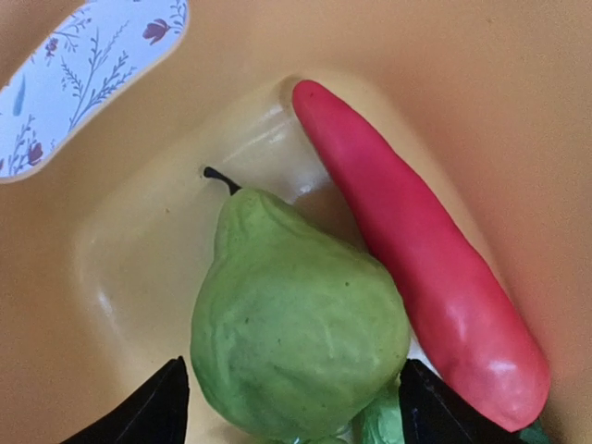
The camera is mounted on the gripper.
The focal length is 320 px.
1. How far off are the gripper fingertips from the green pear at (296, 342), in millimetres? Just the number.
29
